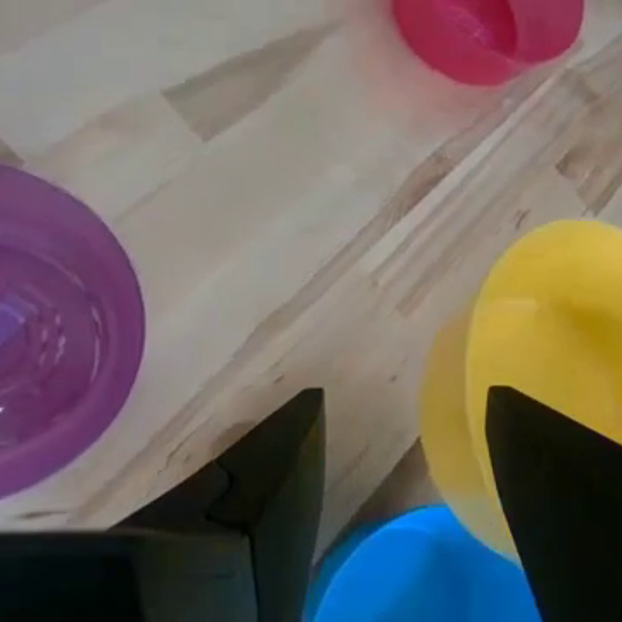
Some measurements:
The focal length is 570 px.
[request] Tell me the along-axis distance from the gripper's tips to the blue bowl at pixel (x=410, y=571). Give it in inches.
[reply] 5
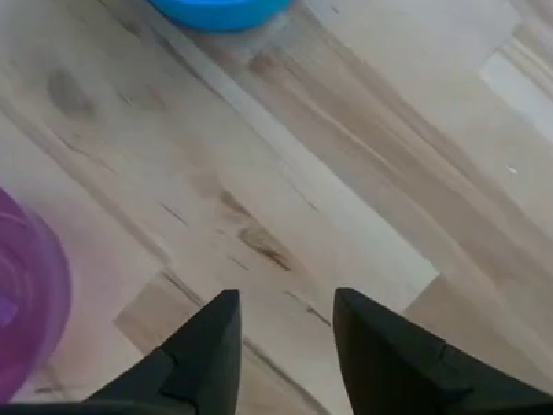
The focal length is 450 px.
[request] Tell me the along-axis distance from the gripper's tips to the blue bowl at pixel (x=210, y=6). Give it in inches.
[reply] 5
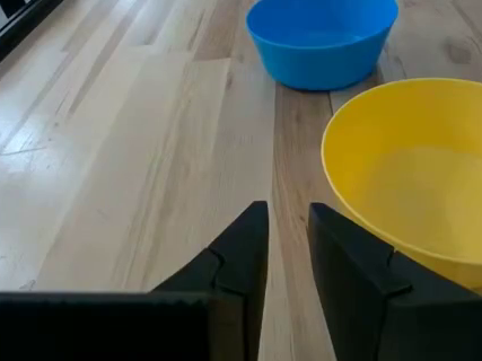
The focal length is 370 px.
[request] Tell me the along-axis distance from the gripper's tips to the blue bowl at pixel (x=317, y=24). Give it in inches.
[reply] 11
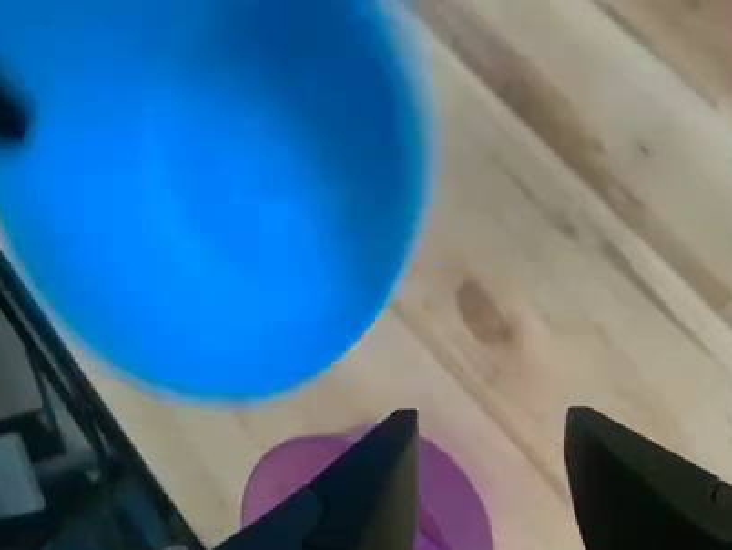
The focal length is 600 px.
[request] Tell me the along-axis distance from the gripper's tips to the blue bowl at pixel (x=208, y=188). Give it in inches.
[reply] 3
